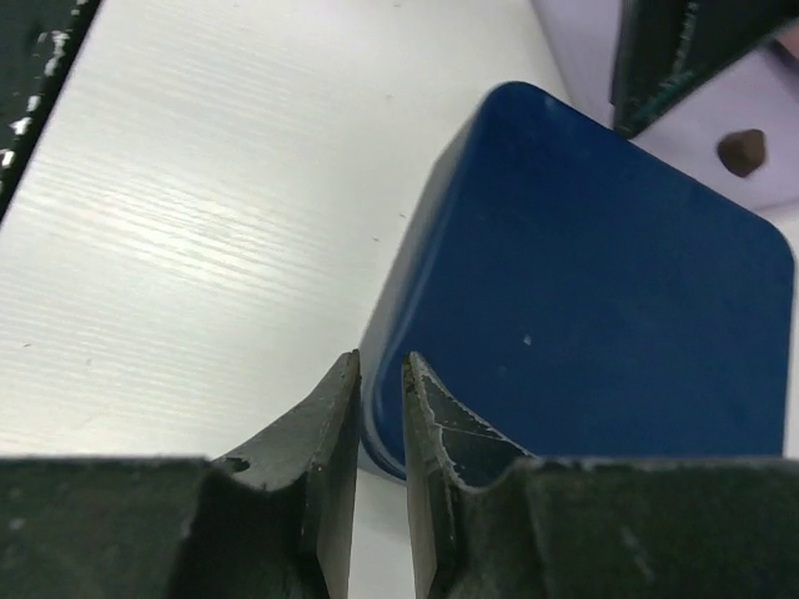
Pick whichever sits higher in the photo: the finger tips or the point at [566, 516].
The finger tips.
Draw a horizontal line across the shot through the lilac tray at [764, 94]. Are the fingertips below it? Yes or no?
Yes.
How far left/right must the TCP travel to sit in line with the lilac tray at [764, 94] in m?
Right 0.279 m.
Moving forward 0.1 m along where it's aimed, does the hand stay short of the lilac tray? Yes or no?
Yes.
